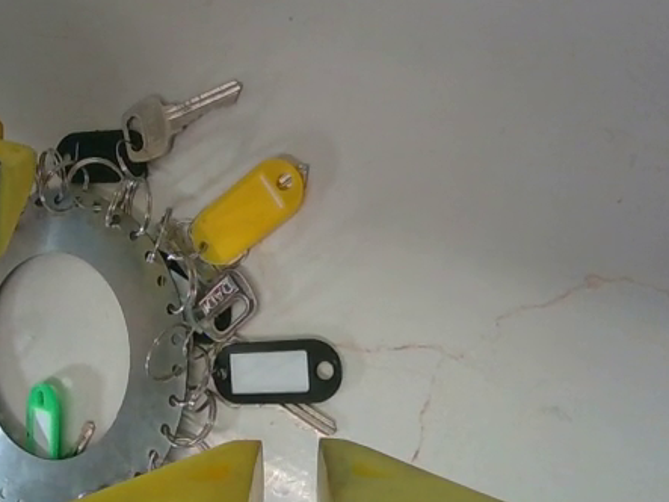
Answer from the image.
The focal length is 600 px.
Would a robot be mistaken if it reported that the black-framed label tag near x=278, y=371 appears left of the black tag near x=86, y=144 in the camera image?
yes
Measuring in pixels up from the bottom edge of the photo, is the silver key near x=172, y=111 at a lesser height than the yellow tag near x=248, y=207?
no
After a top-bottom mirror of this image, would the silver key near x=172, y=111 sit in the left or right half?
left
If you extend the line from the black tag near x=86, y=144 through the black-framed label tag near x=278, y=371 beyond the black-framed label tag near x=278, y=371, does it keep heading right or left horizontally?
right
